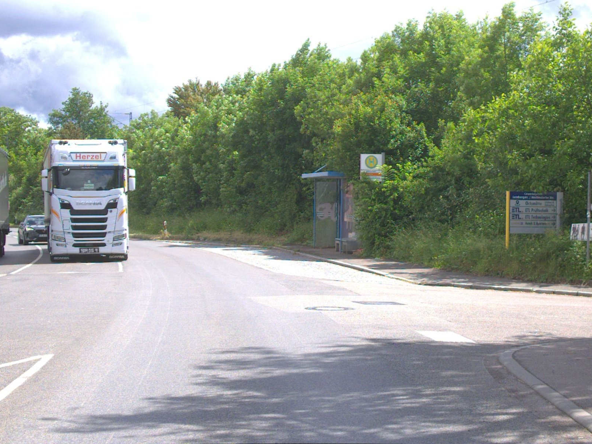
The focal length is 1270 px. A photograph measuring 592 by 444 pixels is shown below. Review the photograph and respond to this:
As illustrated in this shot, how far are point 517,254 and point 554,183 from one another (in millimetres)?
2024

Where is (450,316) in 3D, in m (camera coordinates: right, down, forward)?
(2.36, 1.43, 19.35)

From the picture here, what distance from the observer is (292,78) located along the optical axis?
58027 mm

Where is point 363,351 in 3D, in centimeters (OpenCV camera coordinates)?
(73, 139, 1370)

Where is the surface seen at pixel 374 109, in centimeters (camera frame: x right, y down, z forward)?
(266, -376, 4263)

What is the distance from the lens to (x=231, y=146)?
7219cm

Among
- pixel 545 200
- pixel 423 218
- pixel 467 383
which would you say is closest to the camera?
pixel 467 383

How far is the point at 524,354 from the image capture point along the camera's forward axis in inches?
525

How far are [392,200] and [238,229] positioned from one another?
26540 mm

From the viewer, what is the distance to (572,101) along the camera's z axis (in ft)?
106

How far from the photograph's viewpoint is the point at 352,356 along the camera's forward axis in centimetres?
1320

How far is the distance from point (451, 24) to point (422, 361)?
34.2 metres

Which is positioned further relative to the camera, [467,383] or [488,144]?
[488,144]

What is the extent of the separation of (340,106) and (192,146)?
81.8 ft

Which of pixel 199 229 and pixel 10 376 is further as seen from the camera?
pixel 199 229

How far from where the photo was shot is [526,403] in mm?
9972

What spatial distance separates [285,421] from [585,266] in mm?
21752

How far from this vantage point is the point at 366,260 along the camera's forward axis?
128 feet

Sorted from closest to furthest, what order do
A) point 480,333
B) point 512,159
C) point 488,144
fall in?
point 480,333 → point 512,159 → point 488,144

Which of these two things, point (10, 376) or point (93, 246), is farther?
point (93, 246)

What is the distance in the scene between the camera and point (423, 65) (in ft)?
147

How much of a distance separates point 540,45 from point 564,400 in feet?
93.1

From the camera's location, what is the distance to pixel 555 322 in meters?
19.0
